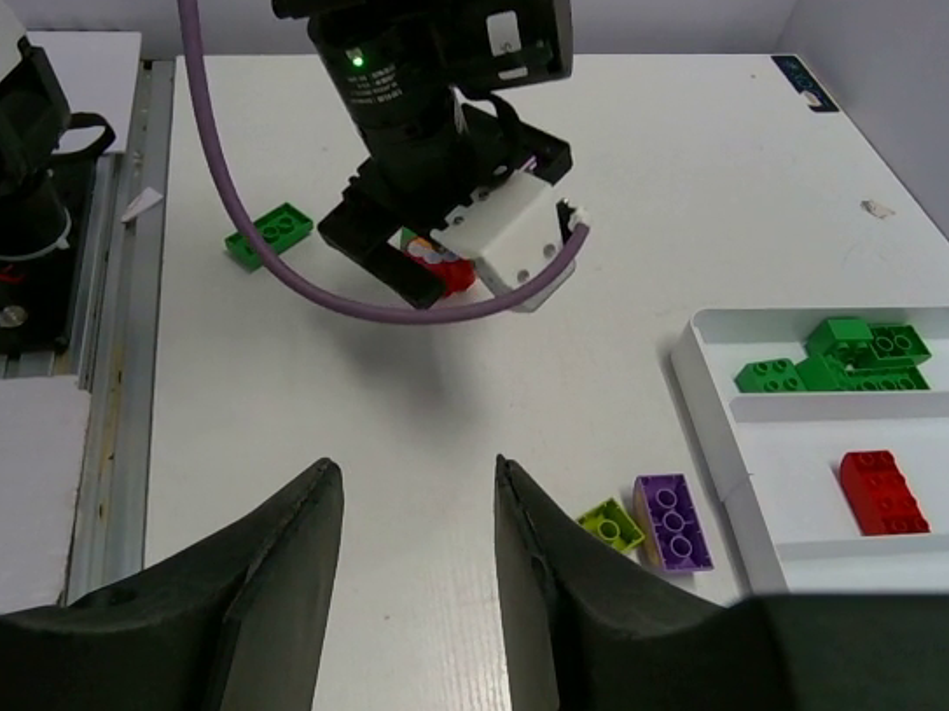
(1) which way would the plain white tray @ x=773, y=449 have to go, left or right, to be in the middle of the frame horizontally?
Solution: left
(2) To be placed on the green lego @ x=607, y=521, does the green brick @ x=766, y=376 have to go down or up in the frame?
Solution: down
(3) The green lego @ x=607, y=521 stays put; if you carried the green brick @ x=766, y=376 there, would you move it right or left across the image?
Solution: left
